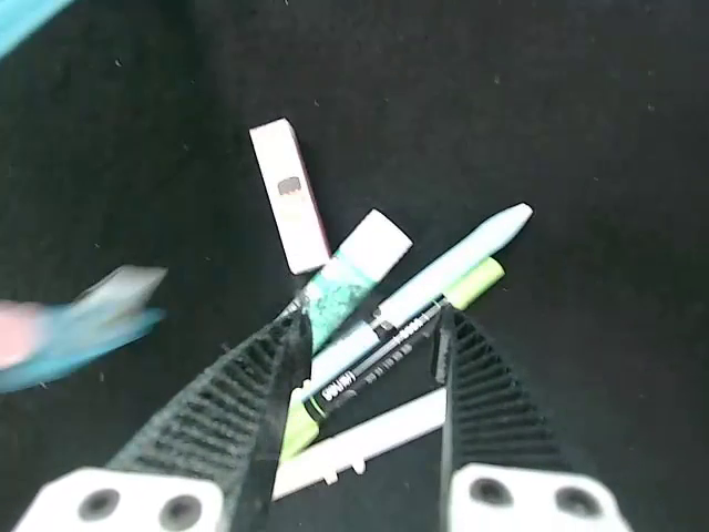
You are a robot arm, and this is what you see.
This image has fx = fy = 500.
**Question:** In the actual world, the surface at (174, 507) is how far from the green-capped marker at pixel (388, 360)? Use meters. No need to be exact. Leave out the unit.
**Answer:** 0.15

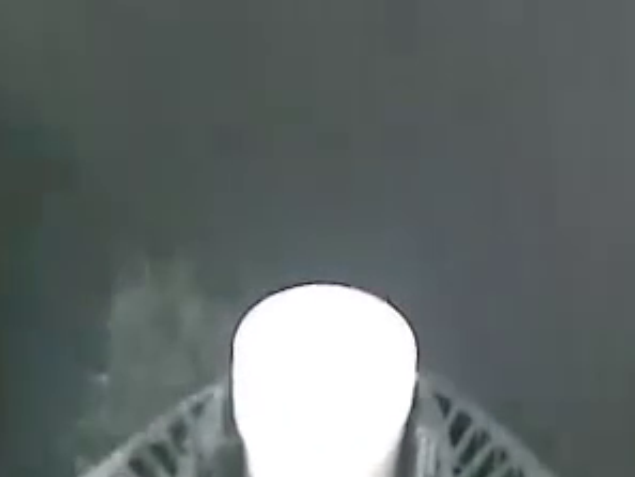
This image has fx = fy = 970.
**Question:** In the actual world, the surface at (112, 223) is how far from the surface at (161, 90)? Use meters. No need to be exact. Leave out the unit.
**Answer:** 0.05

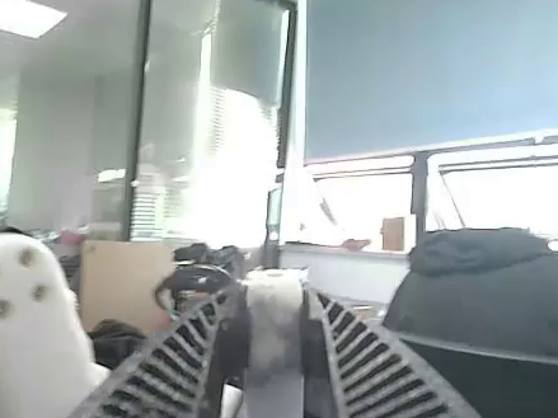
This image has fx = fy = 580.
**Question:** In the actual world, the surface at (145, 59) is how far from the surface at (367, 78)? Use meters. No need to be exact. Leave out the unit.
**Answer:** 1.24

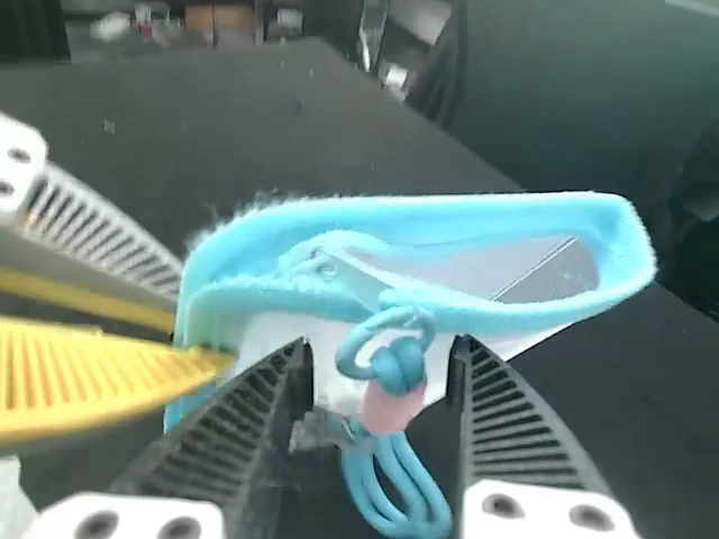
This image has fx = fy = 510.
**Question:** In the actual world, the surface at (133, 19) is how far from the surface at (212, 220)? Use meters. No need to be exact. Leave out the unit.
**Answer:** 2.35

